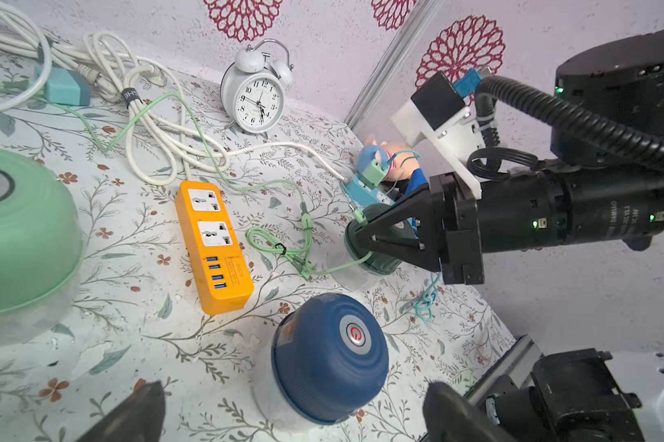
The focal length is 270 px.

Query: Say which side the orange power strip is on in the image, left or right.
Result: left
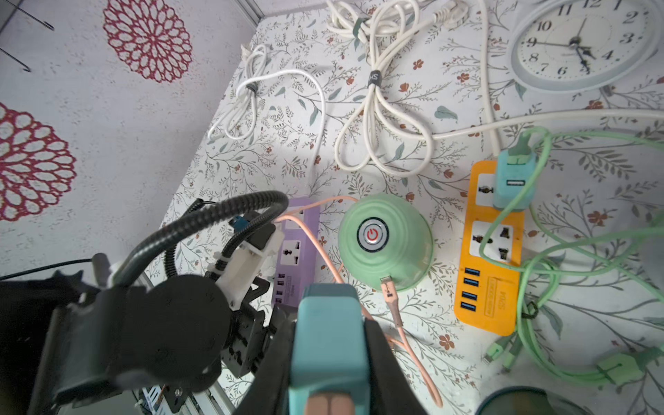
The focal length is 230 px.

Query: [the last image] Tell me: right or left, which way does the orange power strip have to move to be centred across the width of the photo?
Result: left
